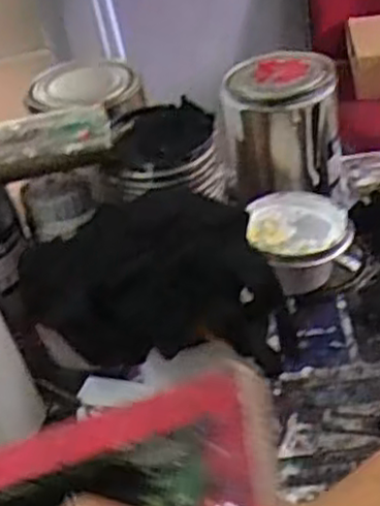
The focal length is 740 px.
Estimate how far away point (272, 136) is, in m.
0.684
